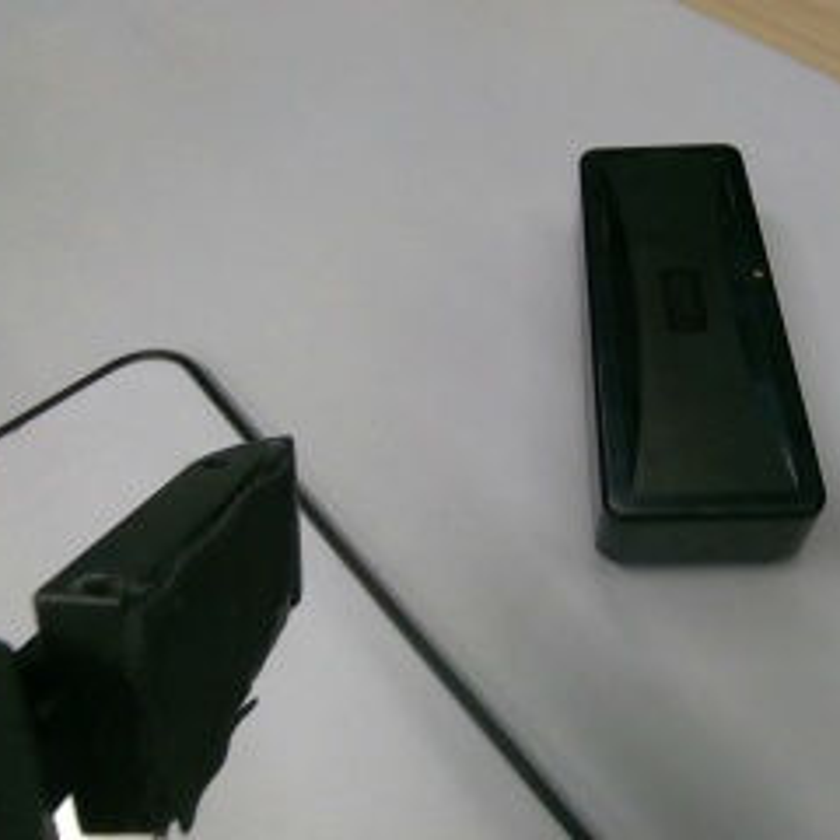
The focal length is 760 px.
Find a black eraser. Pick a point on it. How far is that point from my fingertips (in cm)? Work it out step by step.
Where the fingertips would meet: pixel (583, 463), depth ≈ 11.2 cm
Black eraser: pixel (708, 495), depth ≈ 16.7 cm
Ahead = object depth − fingertip depth = 16.7 − 11.2 = 5.5 cm
Right of the fingertips ≈ 3.2 cm
Down from the fingertips ≈ 1.0 cm
Distance = √(ahead² + right² + down²) = √(5.5² + 3.2² + 1.0²) = 6.4 cm
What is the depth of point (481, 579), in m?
0.184
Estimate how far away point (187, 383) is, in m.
0.219
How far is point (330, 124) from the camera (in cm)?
28.7
